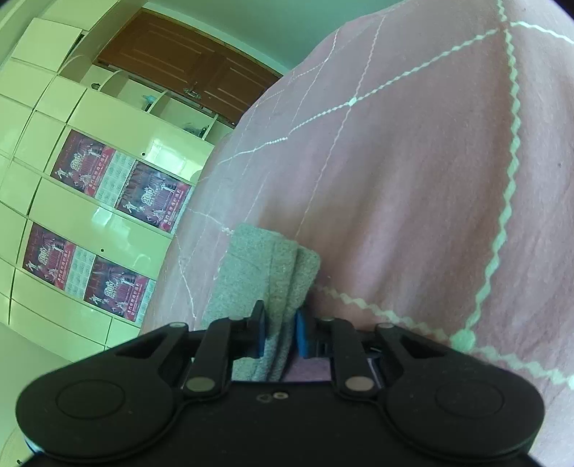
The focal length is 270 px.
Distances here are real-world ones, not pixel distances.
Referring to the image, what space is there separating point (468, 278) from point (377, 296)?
1.72 inches

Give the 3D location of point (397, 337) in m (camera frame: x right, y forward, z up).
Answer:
(0.037, 0.080, -0.034)

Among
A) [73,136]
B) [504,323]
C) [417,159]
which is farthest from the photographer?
[73,136]

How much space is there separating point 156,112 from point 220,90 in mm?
678

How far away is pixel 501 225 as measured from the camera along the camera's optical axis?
0.240 feet

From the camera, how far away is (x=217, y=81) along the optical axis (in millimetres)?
2121

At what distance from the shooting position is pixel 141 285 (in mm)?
1687

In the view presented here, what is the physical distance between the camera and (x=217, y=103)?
2.135 m

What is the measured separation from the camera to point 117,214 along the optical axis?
1.580 meters

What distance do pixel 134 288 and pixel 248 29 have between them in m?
2.352

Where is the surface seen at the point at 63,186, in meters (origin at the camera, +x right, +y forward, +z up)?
(-1.511, 1.369, 0.343)

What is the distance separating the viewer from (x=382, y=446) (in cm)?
3.6

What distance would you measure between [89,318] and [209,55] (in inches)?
95.51

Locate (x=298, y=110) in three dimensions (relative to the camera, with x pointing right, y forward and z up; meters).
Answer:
(0.015, 0.310, 0.151)

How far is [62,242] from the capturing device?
1398 millimetres

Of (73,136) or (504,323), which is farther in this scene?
(73,136)

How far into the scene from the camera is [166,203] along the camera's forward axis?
1.726 m

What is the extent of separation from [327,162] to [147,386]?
0.182 metres

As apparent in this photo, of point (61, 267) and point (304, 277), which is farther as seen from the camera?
point (61, 267)

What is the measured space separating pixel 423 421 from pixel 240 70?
2.723 m

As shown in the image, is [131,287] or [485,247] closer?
[485,247]

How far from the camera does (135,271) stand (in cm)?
166.5

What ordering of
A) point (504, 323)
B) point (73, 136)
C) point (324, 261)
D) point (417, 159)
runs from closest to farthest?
point (504, 323) → point (417, 159) → point (324, 261) → point (73, 136)
